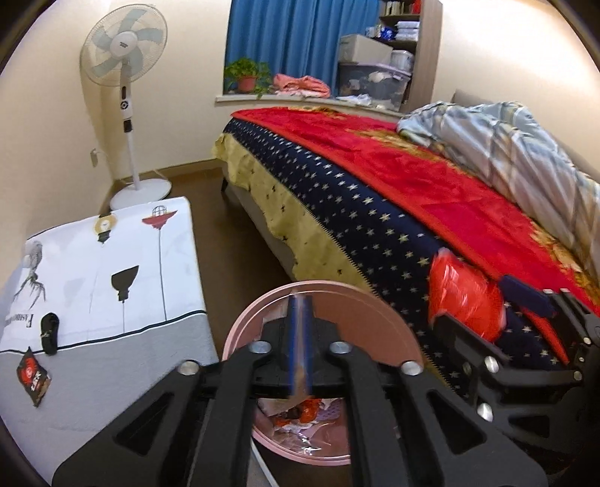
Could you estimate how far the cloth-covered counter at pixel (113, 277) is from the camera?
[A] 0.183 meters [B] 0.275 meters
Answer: B
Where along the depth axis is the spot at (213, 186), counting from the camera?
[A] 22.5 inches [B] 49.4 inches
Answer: B
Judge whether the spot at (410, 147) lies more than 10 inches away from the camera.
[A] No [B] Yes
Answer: B
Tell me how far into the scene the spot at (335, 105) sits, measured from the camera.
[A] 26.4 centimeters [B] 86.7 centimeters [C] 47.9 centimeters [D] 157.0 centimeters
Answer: D
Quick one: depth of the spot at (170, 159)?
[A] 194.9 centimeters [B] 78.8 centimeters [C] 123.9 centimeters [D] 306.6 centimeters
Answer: C
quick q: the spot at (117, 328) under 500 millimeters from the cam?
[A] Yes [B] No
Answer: A
